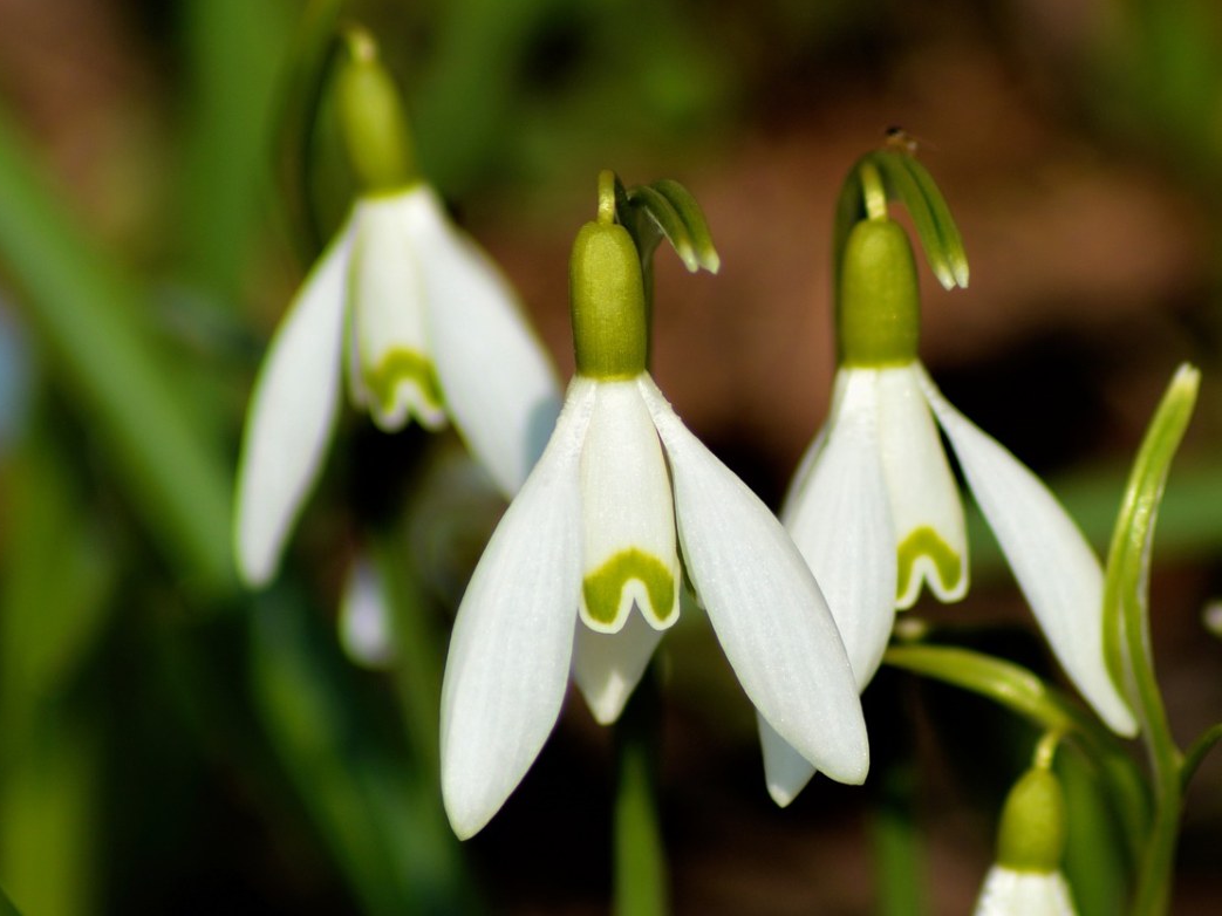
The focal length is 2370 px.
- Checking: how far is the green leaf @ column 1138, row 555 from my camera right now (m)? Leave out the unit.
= 0.122
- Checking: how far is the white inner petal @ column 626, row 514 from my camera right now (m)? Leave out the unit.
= 0.117
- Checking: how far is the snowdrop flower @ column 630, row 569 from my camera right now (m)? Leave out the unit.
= 0.117
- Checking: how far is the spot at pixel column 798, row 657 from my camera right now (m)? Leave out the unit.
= 0.113
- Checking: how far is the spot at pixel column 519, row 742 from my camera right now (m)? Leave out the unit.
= 0.115
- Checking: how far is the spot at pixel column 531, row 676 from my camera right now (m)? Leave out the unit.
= 0.115
